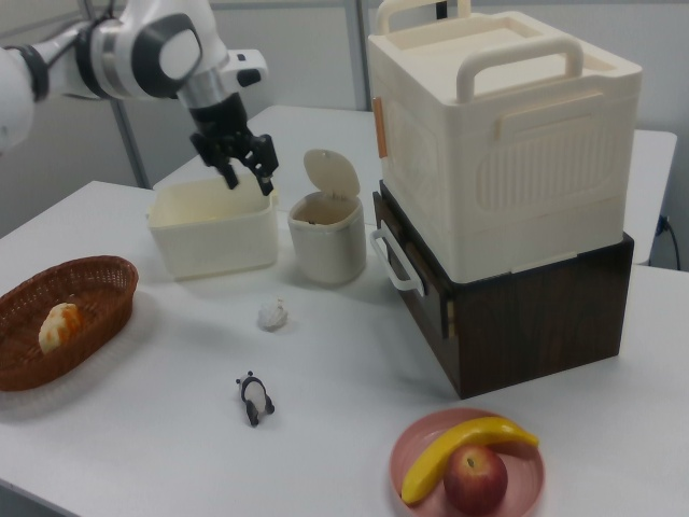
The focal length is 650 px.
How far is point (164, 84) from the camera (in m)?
0.779
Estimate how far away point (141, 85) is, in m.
0.767
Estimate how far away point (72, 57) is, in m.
0.787
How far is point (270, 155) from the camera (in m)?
0.956
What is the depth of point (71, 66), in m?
0.791
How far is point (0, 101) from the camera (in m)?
0.586
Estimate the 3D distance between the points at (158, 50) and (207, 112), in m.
0.152
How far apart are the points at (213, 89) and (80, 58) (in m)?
0.170
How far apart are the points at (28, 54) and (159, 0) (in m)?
0.162
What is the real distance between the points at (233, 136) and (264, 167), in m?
0.063
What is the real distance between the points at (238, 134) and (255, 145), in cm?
3.1
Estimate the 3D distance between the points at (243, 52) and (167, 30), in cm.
16.3
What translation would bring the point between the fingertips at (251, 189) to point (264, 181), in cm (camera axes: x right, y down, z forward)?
2.6, -0.7, -4.3
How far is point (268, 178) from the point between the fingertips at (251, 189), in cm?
5.1
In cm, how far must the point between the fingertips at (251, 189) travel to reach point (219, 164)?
6.4
